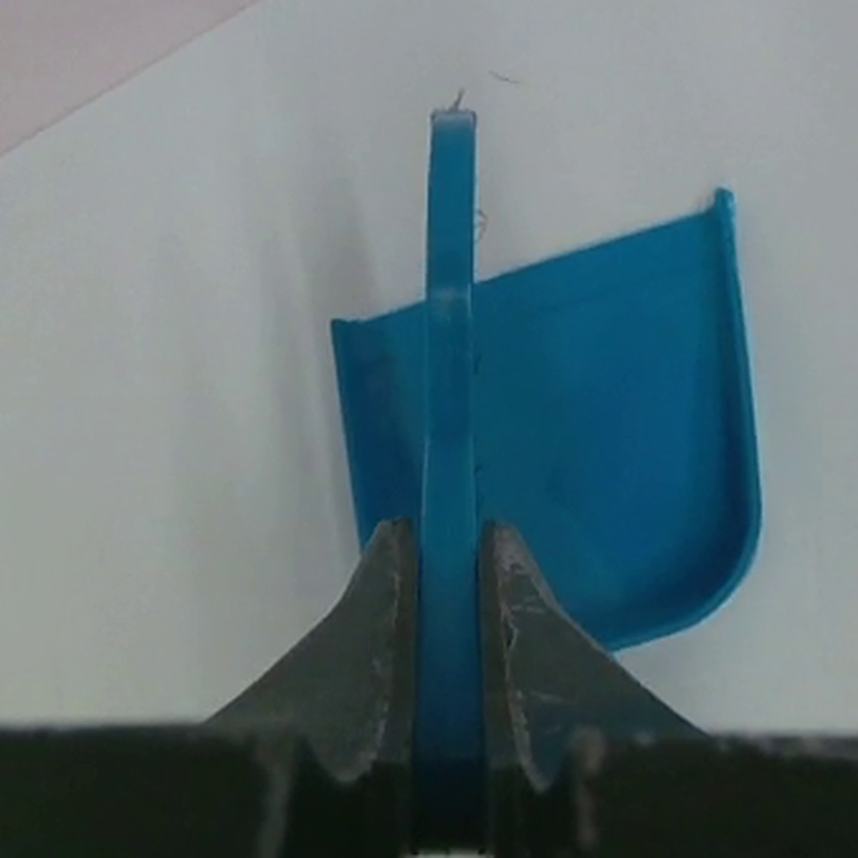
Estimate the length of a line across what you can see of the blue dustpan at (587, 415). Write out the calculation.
Real size ≈ 12.2 cm
Opposite edges: (346, 441), (749, 398)
Size in the image = √((749 - 346)² + (441 - 398)²) = 405 px
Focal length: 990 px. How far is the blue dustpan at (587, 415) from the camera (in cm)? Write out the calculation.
Distance from the camera = focal length × real size / size in the image = 990 × 12.2 / 405 = 29.8 cm
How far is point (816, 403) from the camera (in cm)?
25.2
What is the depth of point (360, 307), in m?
0.320
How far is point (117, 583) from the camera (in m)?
0.356
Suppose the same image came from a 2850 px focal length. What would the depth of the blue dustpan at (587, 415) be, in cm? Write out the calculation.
Distance from the camera = focal length × real size / size in the image = 2850 × 12.2 / 405 = 85.9 cm
